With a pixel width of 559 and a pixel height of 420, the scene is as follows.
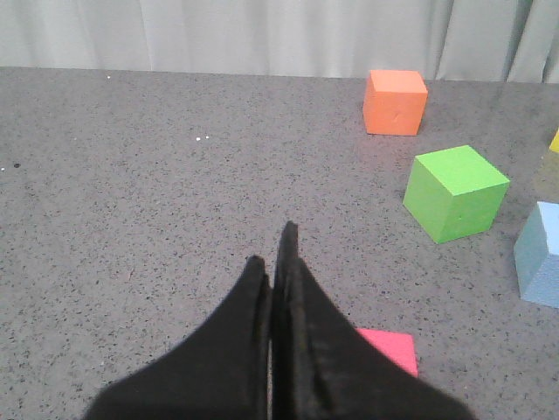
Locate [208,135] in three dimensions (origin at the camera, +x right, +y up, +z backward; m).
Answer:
(-0.092, 0.071, -0.546)

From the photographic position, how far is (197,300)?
0.35 meters

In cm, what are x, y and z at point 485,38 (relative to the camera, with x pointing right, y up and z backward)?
(29.7, 22.0, -62.7)

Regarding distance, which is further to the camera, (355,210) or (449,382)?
(355,210)

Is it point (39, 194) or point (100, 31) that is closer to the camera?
point (39, 194)

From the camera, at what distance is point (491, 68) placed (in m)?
0.66

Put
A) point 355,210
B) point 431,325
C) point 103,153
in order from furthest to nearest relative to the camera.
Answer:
point 103,153, point 355,210, point 431,325

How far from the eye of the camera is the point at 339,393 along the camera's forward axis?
0.198 ft

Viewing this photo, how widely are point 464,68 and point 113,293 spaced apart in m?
0.58

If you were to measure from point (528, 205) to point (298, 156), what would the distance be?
25.3 centimetres

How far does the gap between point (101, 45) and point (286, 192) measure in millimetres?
411

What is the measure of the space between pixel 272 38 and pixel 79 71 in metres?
0.31

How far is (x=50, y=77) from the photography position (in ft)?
2.17

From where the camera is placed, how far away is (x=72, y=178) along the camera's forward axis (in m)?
0.47

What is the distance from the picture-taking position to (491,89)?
651 mm

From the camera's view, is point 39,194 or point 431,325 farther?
point 39,194

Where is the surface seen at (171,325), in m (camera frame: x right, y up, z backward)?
(-0.085, -0.106, -0.337)

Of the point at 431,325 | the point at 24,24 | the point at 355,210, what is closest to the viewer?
the point at 431,325

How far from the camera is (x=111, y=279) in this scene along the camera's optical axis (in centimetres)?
37.0

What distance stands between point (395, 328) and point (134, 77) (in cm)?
53.5

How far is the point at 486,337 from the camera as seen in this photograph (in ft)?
1.10

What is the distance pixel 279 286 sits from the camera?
0.397ft

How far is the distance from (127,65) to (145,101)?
0.11 metres
